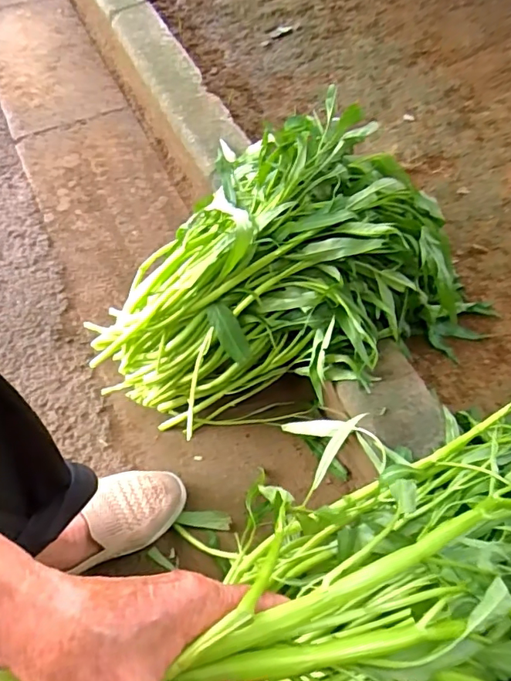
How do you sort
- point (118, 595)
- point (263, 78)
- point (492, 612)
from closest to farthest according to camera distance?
point (118, 595) → point (492, 612) → point (263, 78)

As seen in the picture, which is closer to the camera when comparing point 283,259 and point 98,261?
point 283,259

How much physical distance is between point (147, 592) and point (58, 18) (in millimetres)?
1430

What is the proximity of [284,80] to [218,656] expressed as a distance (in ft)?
3.327

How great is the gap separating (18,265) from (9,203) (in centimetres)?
15.5

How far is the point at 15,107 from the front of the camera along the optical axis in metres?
1.072

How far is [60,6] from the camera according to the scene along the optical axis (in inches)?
49.79

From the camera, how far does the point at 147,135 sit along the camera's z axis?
3.373 feet

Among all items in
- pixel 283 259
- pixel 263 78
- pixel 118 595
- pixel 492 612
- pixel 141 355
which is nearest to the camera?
pixel 118 595

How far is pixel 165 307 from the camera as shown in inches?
23.87

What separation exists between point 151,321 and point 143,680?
0.444 metres

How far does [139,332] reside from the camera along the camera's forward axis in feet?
2.046

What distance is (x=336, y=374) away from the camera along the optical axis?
1.976 ft

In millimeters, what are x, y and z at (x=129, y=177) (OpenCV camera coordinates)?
(-237, -306, 964)

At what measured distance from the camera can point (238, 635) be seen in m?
0.238

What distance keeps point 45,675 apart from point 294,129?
1.837 feet

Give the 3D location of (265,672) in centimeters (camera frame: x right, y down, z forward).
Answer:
(0.5, 15.5, 24.0)

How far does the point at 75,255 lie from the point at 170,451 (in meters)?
0.398

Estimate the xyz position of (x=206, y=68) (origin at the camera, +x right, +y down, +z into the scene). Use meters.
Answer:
(-0.098, -0.546, 1.032)

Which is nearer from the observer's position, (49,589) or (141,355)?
(49,589)

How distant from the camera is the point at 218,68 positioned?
1021 millimetres

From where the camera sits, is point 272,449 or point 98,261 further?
point 98,261

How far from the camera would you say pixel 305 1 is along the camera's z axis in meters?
1.110
